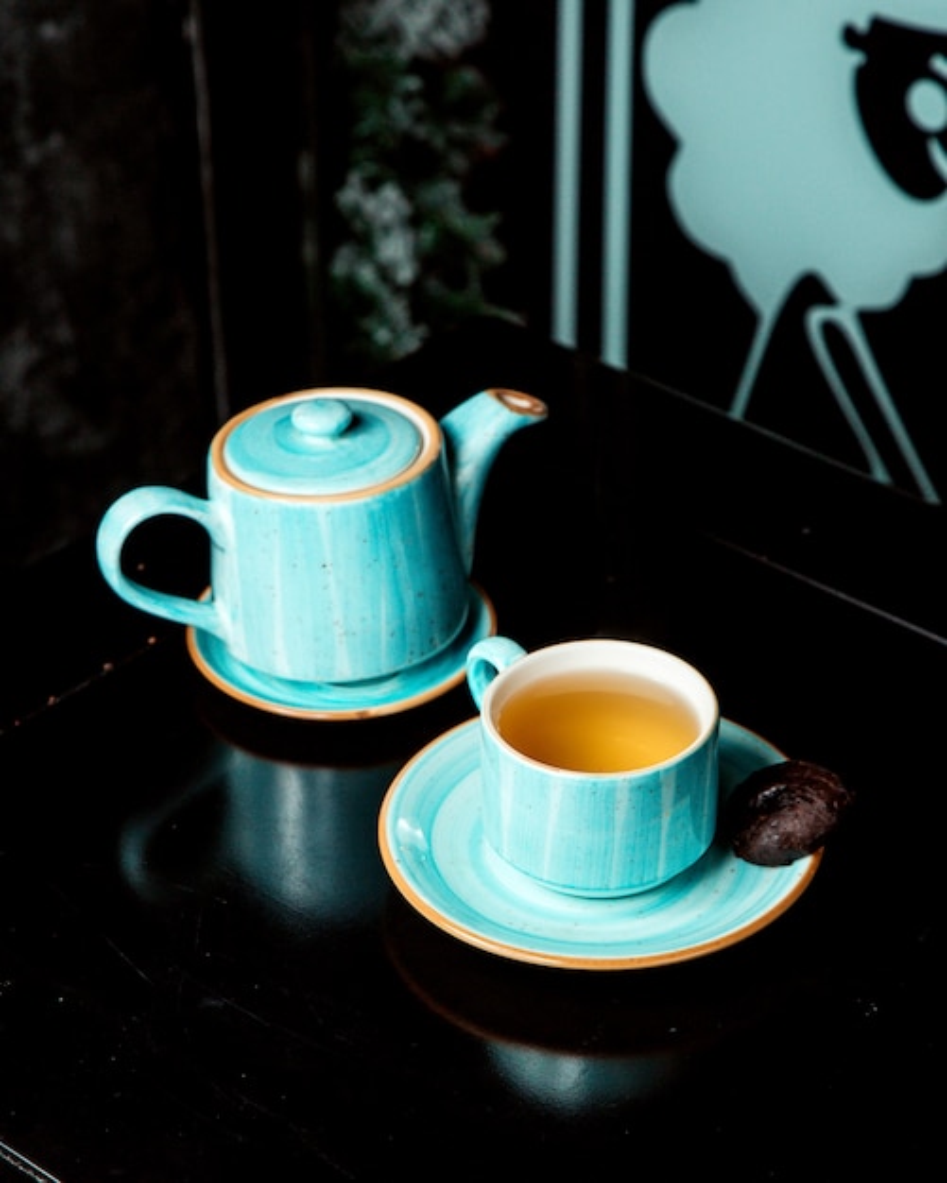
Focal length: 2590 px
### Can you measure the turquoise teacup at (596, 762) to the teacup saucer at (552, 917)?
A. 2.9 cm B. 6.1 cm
B. 6.1 cm

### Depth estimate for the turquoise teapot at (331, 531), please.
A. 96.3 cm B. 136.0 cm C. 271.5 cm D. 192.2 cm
A. 96.3 cm

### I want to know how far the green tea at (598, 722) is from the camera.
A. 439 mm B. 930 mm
B. 930 mm

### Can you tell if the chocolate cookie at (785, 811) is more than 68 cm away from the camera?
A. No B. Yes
B. Yes

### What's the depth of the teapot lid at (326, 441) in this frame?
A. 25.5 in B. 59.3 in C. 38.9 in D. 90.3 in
C. 38.9 in

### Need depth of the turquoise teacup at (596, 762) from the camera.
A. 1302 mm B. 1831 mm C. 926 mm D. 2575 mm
C. 926 mm

